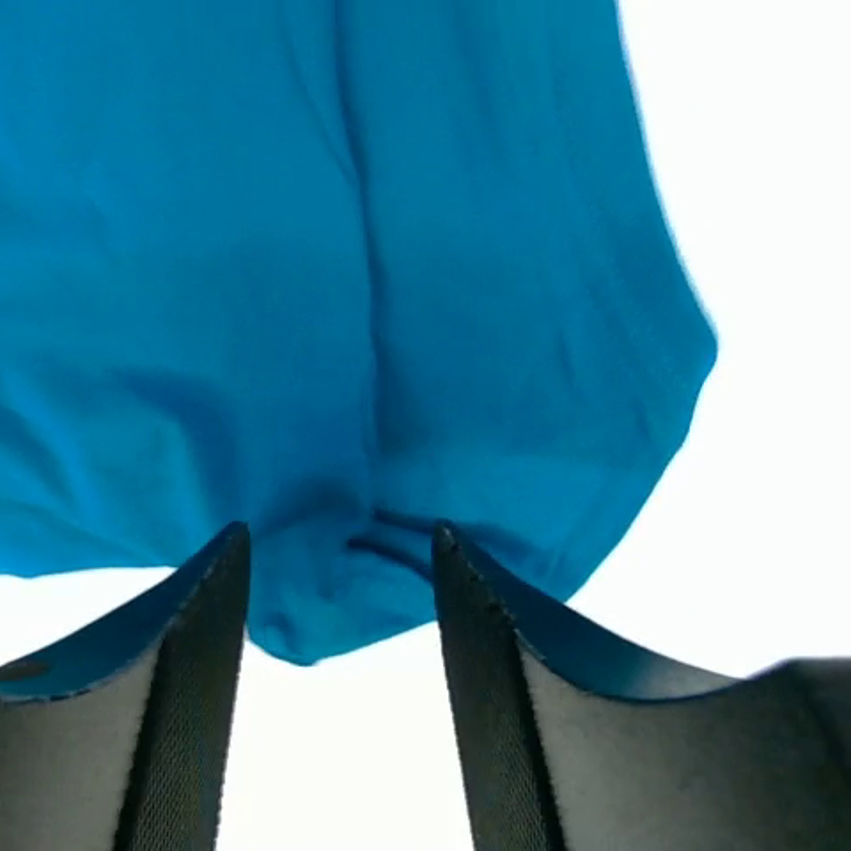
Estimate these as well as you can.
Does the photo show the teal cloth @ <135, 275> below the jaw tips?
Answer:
no
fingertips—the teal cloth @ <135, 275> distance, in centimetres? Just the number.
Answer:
7.2
